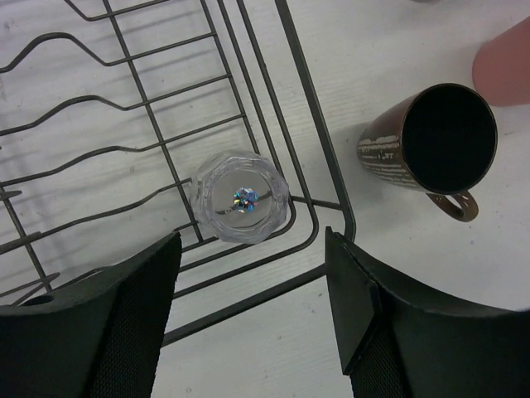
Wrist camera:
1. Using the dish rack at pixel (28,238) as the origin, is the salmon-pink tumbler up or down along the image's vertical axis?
Up
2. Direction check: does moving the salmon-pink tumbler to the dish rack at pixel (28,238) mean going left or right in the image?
Left
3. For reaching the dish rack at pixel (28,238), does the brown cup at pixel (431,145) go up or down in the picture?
Down
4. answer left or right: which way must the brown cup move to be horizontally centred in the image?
Left
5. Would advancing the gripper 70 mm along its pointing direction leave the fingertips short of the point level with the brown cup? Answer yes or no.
Yes
